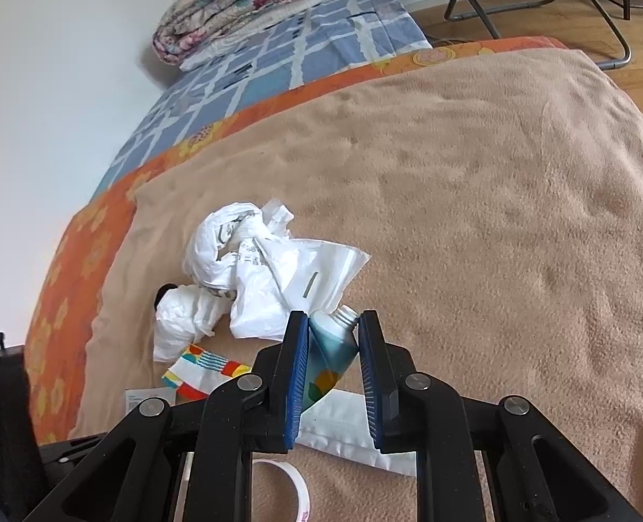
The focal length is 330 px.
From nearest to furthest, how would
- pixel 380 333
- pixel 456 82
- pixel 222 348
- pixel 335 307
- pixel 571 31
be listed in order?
1. pixel 380 333
2. pixel 335 307
3. pixel 222 348
4. pixel 456 82
5. pixel 571 31

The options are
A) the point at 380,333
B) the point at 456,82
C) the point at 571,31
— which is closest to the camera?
the point at 380,333

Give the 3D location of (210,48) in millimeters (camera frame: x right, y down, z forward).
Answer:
(-430, -787, 973)

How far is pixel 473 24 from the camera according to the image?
0.956 m

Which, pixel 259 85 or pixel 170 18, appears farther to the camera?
pixel 170 18

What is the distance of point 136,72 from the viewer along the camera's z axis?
98.9cm

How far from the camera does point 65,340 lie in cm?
40.2

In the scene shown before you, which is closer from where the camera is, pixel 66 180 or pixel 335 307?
pixel 335 307

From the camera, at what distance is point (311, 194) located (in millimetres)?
280

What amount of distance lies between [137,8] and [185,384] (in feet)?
5.258

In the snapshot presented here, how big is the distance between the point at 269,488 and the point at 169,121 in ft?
2.842

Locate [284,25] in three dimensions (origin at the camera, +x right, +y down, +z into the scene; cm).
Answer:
(-13.1, -76.7, 85.4)

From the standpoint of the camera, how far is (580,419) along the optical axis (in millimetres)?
115

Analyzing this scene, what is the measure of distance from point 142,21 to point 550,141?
159.6 centimetres

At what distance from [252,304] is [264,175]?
16.9 centimetres

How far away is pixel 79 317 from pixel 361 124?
49.5cm

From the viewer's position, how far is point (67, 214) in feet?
2.399

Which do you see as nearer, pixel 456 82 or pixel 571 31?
pixel 456 82

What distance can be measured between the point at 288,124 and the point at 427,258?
0.246m

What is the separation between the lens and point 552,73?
237 mm

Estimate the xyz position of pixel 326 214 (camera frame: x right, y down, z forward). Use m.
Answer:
(0.004, -0.037, 0.261)

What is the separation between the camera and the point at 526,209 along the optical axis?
18.8 centimetres

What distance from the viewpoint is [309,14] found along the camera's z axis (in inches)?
32.34
